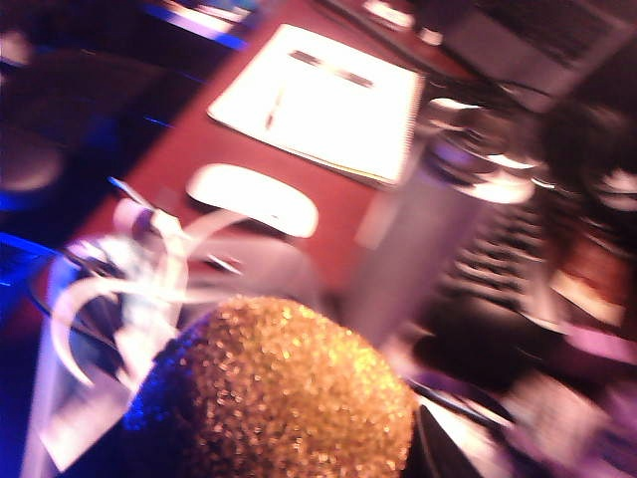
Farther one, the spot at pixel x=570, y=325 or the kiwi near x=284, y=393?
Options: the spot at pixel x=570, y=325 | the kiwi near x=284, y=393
the spot at pixel x=570, y=325
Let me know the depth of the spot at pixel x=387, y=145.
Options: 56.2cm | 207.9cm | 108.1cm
56.2cm
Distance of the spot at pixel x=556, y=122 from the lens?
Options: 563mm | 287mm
563mm
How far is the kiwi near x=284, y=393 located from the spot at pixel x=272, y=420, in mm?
5mm.
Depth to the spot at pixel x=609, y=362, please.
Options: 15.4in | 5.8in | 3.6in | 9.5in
15.4in
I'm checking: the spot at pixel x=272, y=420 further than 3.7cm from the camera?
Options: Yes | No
Yes
